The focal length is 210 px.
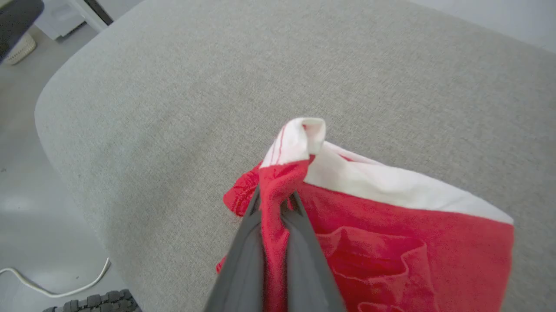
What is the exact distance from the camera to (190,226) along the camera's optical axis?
0.191 metres

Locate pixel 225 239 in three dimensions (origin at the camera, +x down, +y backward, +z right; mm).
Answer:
(57, -178, -44)

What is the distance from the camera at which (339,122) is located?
7.51 inches

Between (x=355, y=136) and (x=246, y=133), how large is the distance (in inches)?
4.01

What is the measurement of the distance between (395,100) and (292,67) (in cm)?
11.1

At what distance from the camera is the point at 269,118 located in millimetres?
210

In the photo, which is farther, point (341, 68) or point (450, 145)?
point (341, 68)

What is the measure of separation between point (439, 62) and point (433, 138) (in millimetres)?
91

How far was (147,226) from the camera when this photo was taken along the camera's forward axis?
200 mm

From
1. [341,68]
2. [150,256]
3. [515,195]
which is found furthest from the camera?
[341,68]

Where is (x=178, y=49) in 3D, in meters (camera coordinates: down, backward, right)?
(-0.174, -0.300, -0.142)

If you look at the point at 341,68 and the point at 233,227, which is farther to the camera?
the point at 341,68

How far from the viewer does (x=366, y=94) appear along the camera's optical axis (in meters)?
0.198

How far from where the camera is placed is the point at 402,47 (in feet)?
0.711

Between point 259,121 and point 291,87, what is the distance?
0.163 feet

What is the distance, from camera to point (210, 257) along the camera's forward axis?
0.576 feet

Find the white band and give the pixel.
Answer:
(391, 183)

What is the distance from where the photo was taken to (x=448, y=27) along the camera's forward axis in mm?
221
